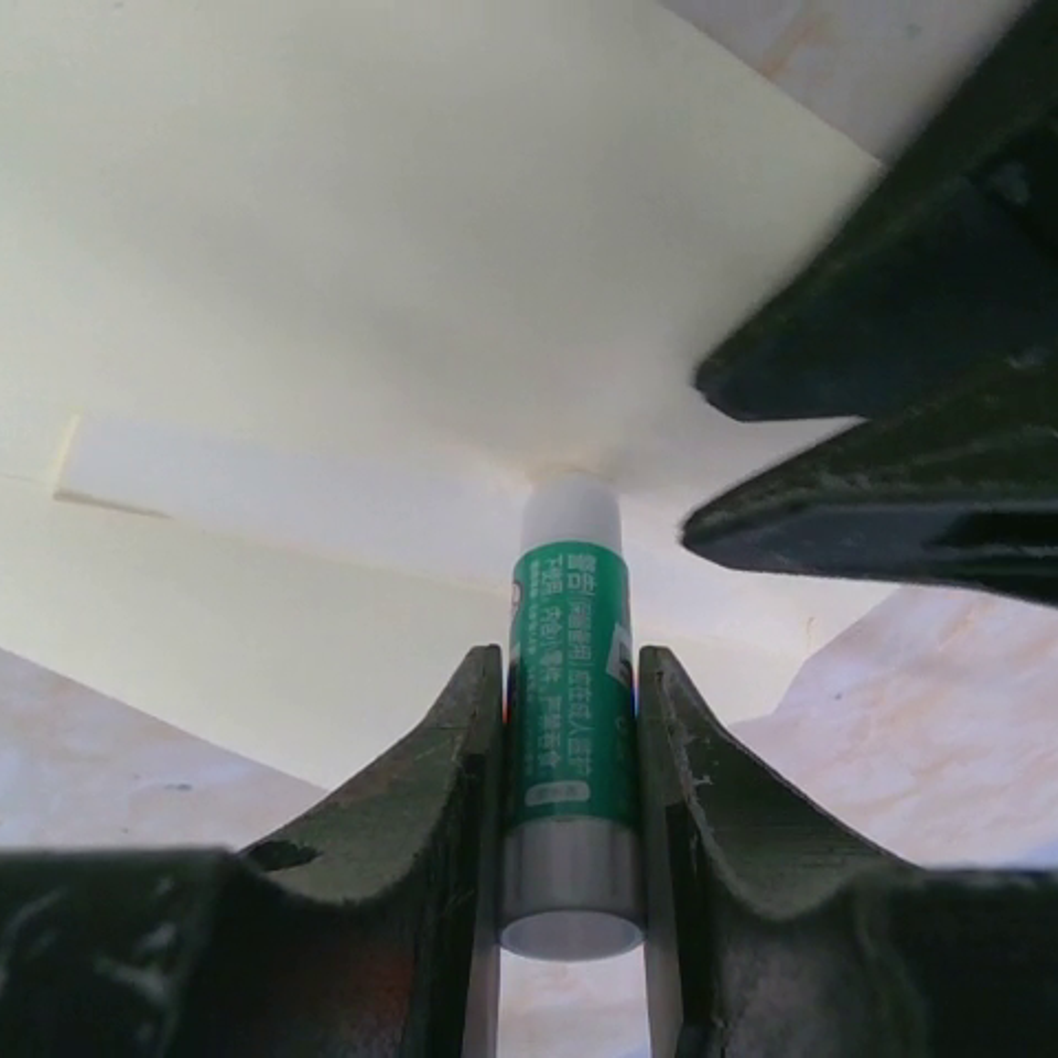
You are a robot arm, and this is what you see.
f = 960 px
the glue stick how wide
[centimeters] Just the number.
1.4
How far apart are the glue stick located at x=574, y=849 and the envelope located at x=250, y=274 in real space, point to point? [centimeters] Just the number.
9.1
